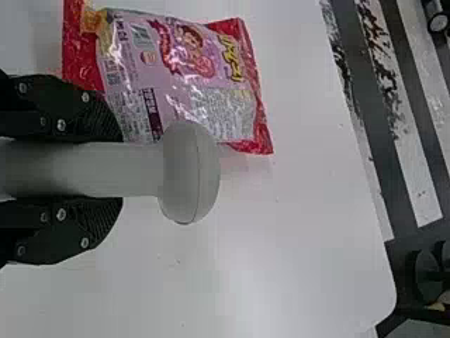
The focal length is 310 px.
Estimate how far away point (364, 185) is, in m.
0.529
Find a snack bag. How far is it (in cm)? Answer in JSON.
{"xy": [169, 66], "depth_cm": 28.8}
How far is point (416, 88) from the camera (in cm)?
253.8
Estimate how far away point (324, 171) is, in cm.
47.7
